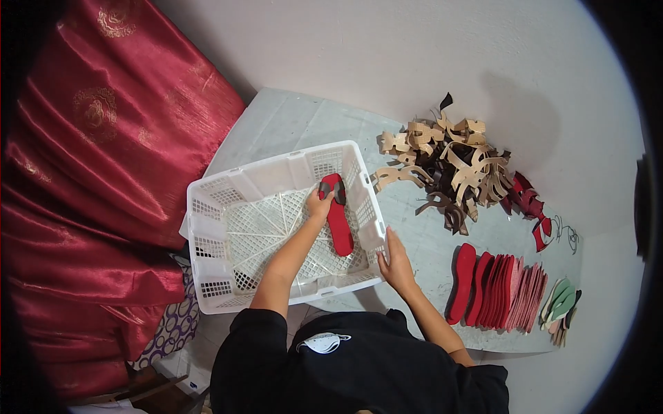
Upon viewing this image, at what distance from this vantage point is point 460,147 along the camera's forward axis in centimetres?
56.3

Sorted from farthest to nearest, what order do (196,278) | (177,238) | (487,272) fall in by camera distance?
(177,238) > (487,272) > (196,278)

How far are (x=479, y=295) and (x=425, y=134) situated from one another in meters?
0.54

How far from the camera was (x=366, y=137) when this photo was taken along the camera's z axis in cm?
69.6

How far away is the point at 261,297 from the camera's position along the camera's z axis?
1.033 ft

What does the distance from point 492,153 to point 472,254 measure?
0.36 metres

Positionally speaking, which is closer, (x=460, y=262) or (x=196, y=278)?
(x=196, y=278)

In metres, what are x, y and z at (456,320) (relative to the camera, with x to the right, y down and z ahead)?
(0.416, 0.357, 0.512)

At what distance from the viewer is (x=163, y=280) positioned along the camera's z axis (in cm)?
63.9

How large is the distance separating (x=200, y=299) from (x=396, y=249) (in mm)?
473

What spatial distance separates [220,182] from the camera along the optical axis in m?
0.53

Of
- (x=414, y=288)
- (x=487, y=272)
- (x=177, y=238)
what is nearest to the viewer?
(x=414, y=288)

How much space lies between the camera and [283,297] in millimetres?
340

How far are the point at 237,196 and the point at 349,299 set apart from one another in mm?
454

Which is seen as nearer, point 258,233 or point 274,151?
point 258,233

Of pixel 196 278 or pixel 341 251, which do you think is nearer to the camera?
pixel 196 278

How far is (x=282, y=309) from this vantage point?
12.25 inches

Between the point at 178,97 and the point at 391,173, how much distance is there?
782mm

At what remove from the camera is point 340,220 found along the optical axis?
591 millimetres

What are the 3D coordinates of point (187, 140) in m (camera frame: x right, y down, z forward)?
(-0.506, -0.246, 0.633)

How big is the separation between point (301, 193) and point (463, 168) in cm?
49.4

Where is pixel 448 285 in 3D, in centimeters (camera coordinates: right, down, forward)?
(38.8, 24.6, 55.9)

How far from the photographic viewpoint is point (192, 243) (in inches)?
18.11
